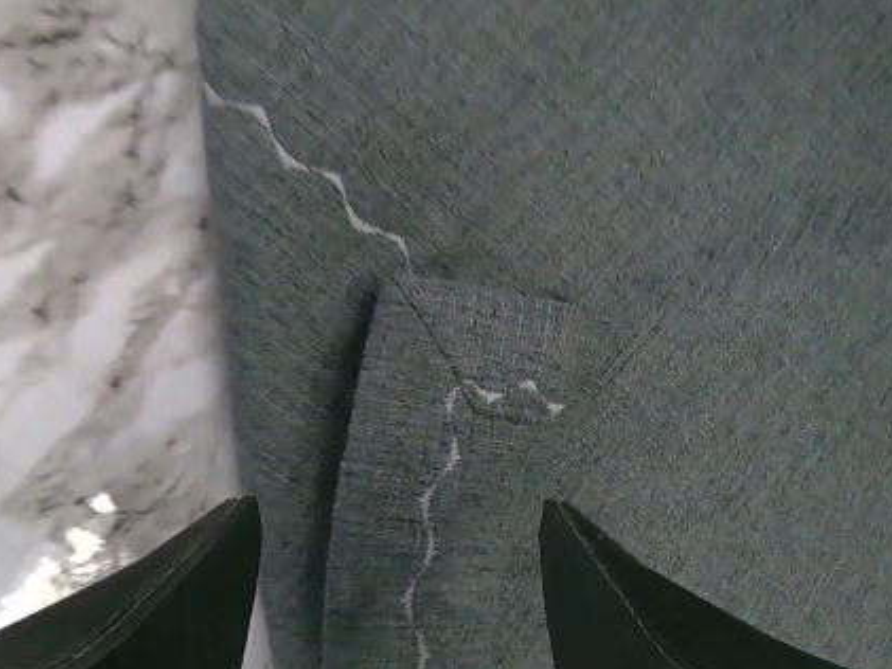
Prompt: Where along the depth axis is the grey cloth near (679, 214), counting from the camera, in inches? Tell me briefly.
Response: About 8.8 inches.

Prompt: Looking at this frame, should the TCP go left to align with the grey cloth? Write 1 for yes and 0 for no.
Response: 0

